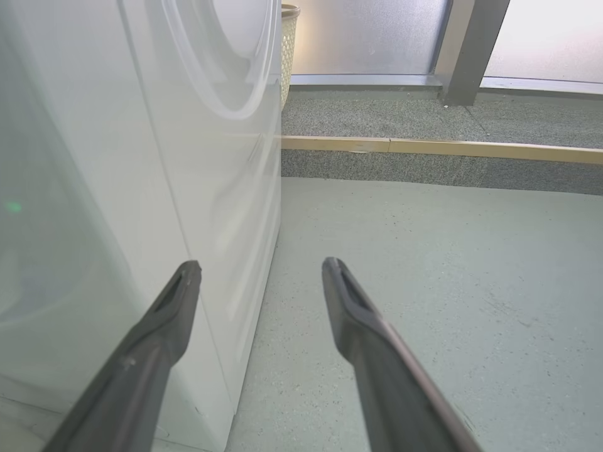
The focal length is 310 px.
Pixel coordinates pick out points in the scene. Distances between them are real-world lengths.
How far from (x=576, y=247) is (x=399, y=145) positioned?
0.430m

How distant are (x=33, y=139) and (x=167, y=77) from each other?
7.8 centimetres

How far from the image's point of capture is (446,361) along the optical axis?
1.639 feet

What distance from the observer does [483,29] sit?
33.35 inches

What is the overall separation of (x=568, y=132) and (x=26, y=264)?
1115 mm

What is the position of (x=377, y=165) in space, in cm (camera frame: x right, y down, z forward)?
(19.5, -15.9, 84.4)

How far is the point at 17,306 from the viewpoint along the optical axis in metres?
0.158

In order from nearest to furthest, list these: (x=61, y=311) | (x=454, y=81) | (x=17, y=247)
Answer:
(x=17, y=247) < (x=61, y=311) < (x=454, y=81)

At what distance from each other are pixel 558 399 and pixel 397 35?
966 mm

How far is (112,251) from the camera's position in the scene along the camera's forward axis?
0.123 metres

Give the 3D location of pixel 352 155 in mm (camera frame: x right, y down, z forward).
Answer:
(130, -184, 829)

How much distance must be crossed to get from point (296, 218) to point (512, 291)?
0.444 metres

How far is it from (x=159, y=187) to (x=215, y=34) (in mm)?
126

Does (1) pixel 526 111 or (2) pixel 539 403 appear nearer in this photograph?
(2) pixel 539 403

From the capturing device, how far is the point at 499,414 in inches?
17.60

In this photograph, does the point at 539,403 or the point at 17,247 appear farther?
the point at 539,403

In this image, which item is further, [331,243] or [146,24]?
[331,243]

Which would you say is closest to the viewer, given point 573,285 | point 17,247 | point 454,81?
point 17,247

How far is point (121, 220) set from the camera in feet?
0.406

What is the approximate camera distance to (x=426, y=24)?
3.104ft

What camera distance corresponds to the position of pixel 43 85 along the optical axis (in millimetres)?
79

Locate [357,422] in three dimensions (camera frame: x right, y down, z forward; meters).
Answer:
(0.074, 0.265, 0.424)

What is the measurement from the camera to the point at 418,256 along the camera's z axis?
669 mm
